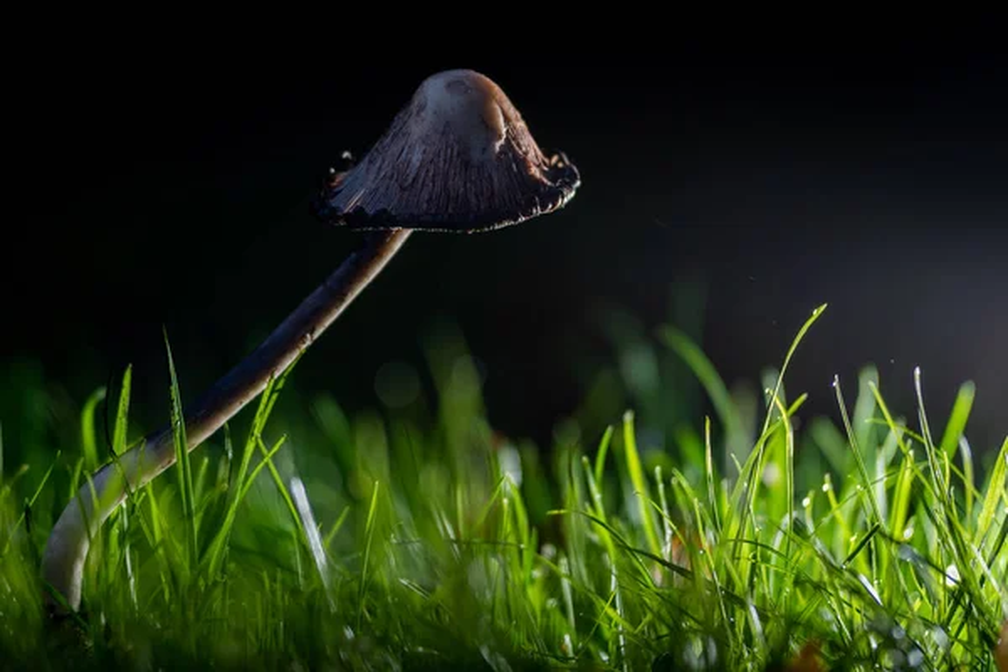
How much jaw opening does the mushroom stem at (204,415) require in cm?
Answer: roughly 0.5 cm
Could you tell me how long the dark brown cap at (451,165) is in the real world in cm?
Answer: That's around 4.0 cm.
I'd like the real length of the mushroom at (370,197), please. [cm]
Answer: Approximately 10.5 cm.
